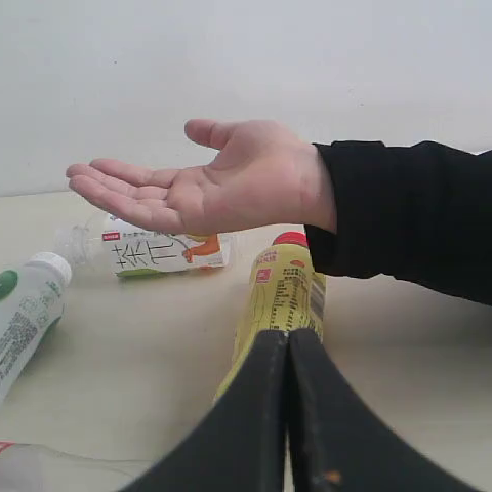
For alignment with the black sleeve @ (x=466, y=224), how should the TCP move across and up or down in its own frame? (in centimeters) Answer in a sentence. The alignment correction needed for the black sleeve @ (x=466, y=224) in the gripper frame is 10.2 centimeters right and 2.2 centimeters down.
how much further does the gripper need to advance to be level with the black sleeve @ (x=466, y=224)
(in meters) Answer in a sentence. Along where the gripper points, the separation between its tips and the black sleeve @ (x=466, y=224) is 0.159 meters.
